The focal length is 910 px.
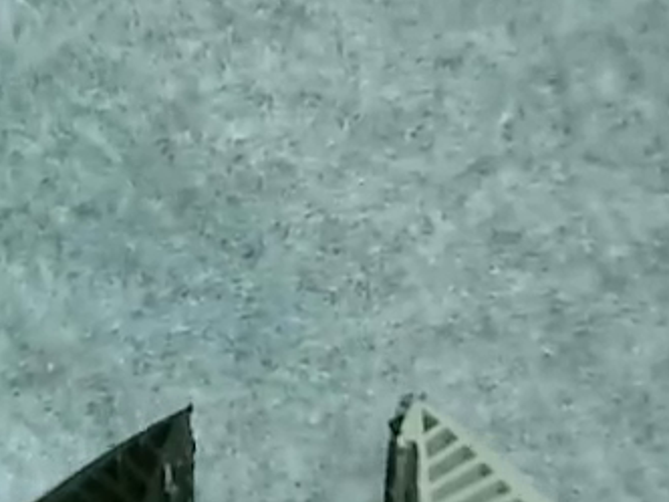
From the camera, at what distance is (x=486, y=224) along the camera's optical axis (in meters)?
0.130

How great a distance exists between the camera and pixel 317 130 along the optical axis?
0.127 metres

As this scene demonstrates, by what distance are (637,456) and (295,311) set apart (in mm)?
53

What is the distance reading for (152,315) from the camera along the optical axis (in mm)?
128

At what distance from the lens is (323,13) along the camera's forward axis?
12.6 centimetres

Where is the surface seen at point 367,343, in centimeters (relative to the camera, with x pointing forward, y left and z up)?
(13.0, -0.5, -1.3)

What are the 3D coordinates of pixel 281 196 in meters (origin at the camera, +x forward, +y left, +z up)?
(0.128, 0.007, 0.008)

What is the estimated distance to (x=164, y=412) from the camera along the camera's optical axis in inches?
5.05

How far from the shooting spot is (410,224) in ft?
0.424

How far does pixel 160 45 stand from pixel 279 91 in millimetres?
18

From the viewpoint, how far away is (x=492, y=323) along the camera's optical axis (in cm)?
13.1

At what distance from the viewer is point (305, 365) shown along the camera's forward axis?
0.424 ft

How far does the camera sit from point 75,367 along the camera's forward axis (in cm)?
12.8

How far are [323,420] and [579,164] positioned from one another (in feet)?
0.164

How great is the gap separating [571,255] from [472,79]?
0.028 m

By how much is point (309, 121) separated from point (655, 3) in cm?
4.8

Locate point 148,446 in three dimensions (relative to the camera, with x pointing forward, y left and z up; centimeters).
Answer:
(11.8, 2.5, -2.6)

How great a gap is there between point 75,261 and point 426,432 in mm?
54
